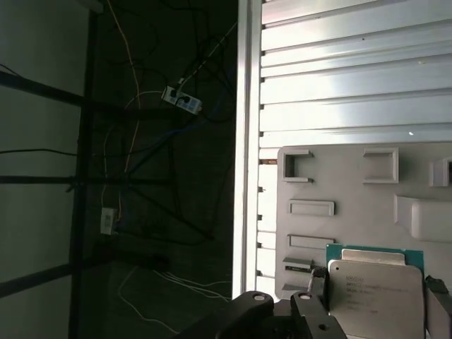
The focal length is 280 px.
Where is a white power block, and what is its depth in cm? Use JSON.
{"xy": [109, 213], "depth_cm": 151.2}
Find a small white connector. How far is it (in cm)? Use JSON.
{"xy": [182, 100], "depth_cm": 132.5}
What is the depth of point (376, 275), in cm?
13.3
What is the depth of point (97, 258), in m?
1.548
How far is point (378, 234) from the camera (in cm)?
30.4
